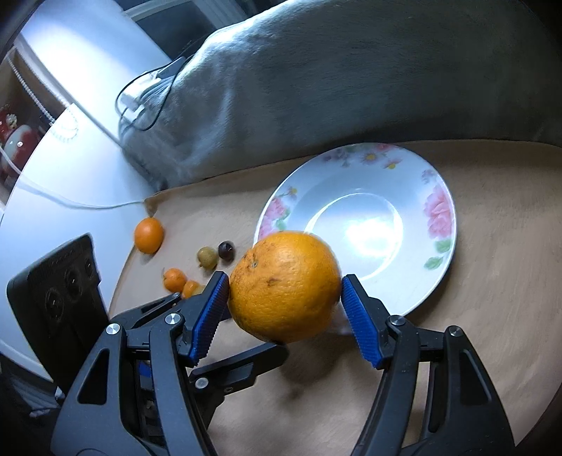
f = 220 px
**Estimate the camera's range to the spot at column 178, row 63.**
The camera is 28.4 cm from the spot at column 178, row 63.

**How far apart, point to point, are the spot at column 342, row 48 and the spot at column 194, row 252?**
Looks like 31.8 cm.

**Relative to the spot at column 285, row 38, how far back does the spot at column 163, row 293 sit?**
The spot at column 163, row 293 is 16.8 cm farther back.

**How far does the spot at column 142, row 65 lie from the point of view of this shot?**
It's 39.4 cm away.

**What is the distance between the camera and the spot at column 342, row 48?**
12.9 cm from the camera.

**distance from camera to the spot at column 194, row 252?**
30.9 cm or so.

